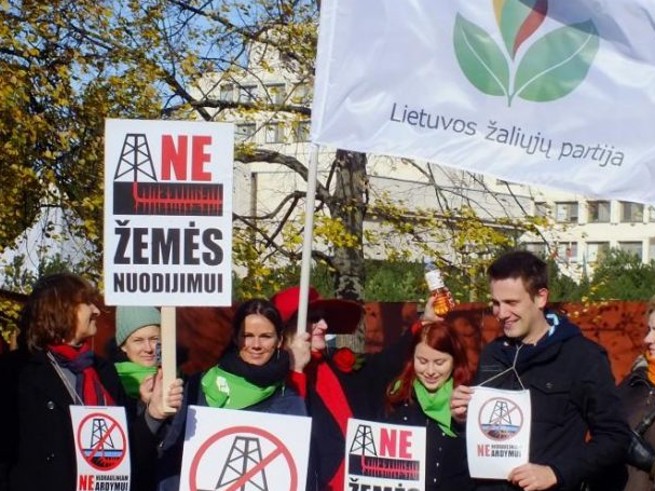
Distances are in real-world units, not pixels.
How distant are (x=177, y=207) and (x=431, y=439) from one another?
1763 millimetres

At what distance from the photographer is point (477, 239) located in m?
13.9

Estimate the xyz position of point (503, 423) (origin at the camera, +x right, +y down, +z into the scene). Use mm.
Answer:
(717, 725, 5725)

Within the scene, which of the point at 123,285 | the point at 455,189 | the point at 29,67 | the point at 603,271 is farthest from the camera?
the point at 603,271

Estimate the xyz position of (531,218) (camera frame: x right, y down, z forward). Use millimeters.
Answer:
(2102, -278, 14466)

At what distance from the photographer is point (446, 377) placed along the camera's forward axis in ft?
21.9

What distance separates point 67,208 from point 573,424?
8879 mm

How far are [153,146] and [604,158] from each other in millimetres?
2236

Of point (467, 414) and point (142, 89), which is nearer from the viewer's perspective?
point (467, 414)

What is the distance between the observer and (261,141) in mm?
15866

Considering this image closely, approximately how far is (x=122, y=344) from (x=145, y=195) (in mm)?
1623

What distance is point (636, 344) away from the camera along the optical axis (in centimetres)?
1981

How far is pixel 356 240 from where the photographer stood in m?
13.8

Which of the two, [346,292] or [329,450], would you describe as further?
[346,292]

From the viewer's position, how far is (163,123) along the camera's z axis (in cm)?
573

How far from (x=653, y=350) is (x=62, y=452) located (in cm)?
272

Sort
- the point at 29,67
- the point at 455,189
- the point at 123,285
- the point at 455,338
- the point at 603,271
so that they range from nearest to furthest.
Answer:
the point at 123,285 < the point at 455,338 < the point at 29,67 < the point at 455,189 < the point at 603,271

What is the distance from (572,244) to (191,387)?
9615 mm

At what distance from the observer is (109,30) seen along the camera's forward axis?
14014mm

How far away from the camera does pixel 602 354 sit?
5910 millimetres

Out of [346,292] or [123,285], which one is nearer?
[123,285]

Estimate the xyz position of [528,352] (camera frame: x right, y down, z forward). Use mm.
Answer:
(835, 444, 5843)

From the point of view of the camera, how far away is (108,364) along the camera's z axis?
6.36 m
